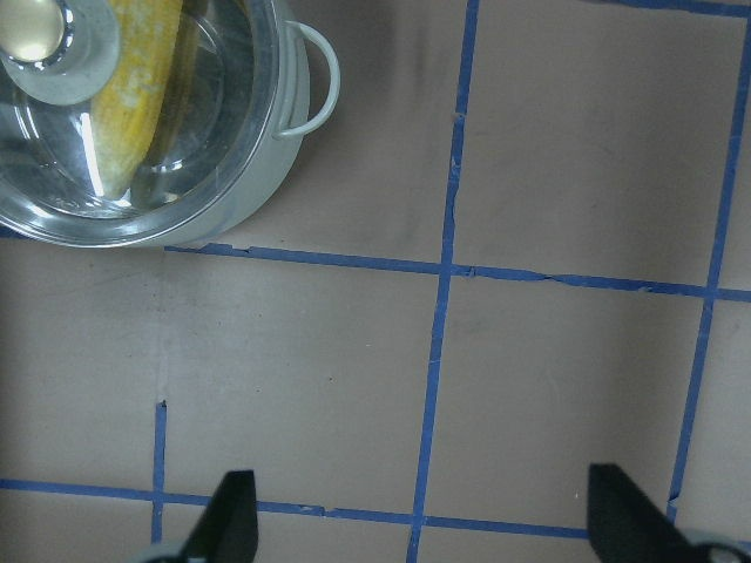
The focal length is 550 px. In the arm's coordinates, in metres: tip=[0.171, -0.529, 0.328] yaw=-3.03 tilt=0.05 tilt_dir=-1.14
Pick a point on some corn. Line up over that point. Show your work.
Corn: pixel (126, 108)
Spot straight below the gripper: (399, 324)
Offset right in the image ≈ -0.187 m
Offset up in the image ≈ 0.168 m
Image right, in the arm's axes = (cos(yaw), sin(yaw)) = (cos(-3.03), sin(-3.03)) = (-0.994, -0.111)
Image up, in the arm's axes = (-sin(yaw), cos(yaw)) = (0.111, -0.994)
Move = offset right · image right + offset up · image up = -0.187 · (-0.994, -0.111) + 0.168 · (0.111, -0.994) = (0.205, -0.146) m
Target = tip + move = (0.171, -0.529) + (0.205, -0.146) = (0.376, -0.675) m
Distance to move = √(0.205² + (-0.146)²) = 0.252 m
Lined up before the move (within 0.02 m)? 0.252 ≥ 0.02, so no
